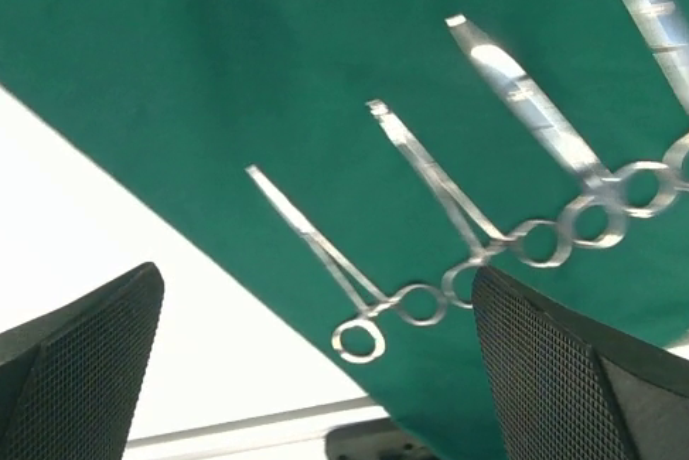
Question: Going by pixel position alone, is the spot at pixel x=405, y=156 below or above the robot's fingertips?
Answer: Above.

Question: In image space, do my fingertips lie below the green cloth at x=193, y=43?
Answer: Yes.

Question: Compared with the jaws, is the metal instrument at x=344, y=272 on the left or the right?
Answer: Right.

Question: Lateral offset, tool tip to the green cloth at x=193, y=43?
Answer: Left: 5.4 centimetres.

